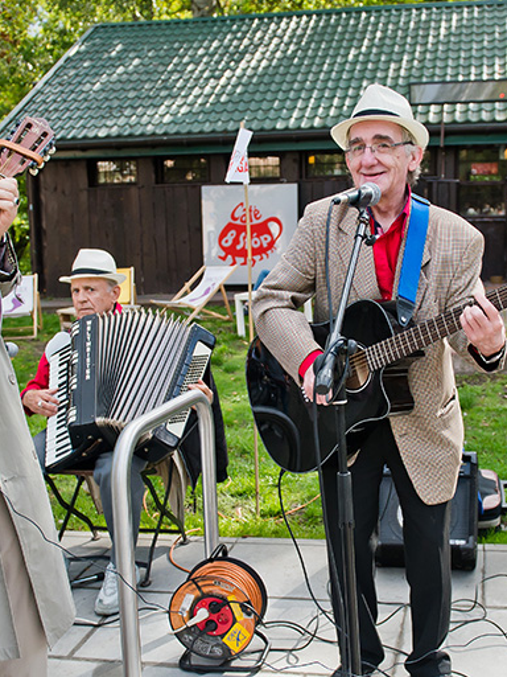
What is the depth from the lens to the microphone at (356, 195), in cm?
242.0
